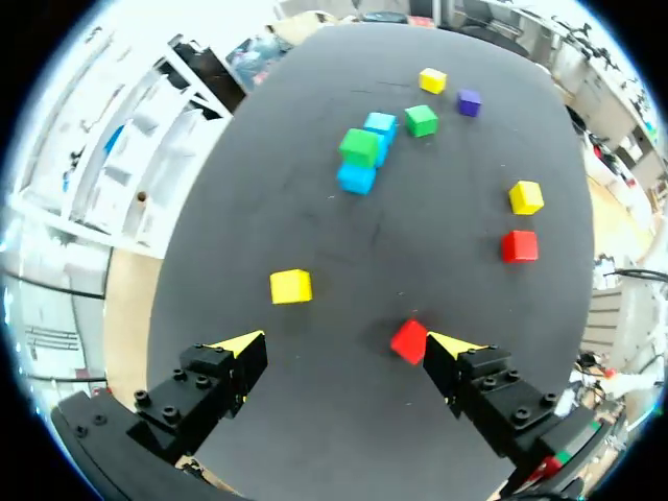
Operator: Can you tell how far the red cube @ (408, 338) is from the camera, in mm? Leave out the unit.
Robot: 179
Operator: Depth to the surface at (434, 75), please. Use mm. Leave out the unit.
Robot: 230
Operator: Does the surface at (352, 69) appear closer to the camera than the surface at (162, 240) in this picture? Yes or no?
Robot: Yes
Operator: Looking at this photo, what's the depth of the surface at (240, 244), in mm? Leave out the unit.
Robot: 269
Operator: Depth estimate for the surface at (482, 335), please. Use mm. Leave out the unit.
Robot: 187
